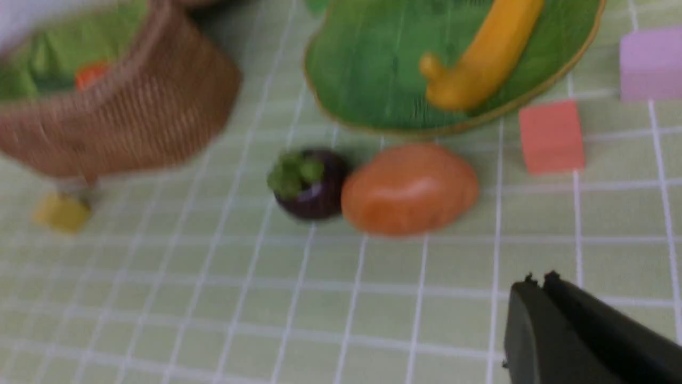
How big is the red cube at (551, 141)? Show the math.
Physical size ≈ 4.4 cm
Endpoints: (546, 104), (556, 171)
Size in the image = √((556 − 546)² + (171 − 104)²) = 68 px
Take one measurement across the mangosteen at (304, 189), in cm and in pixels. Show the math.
Physical size ≈ 5.5 cm
Endpoints: (298, 218), (314, 148)
Size in the image = √((314 − 298)² + (218 − 148)²) = 72 px
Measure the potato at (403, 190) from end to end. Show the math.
Physical size ≈ 9.1 cm
Endpoints: (341, 205), (475, 175)
Size in the image = √((475 − 341)² + (205 − 175)²) = 137 px
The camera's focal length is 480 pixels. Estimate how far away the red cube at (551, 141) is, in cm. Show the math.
Depth = focal length × physical size ÷ size in the image = 480 × 4.4 ÷ 68 = 31.1 cm
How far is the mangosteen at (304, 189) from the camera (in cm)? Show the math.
Depth = focal length × physical size ÷ size in the image = 480 × 5.5 ÷ 72 = 36.7 cm
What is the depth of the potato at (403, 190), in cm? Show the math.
Depth = focal length × physical size ÷ size in the image = 480 × 9.1 ÷ 137 = 31.9 cm
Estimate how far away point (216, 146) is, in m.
0.51
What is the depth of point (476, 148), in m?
0.36
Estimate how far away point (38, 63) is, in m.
0.56
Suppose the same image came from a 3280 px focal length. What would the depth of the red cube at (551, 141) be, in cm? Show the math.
Depth = focal length × physical size ÷ size in the image = 3280 × 4.4 ÷ 68 = 212.2 cm
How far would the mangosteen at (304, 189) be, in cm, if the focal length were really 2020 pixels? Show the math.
Depth = focal length × physical size ÷ size in the image = 2020 × 5.5 ÷ 72 = 154.3 cm
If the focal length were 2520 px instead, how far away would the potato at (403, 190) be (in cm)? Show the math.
Depth = focal length × physical size ÷ size in the image = 2520 × 9.1 ÷ 137 = 167.4 cm
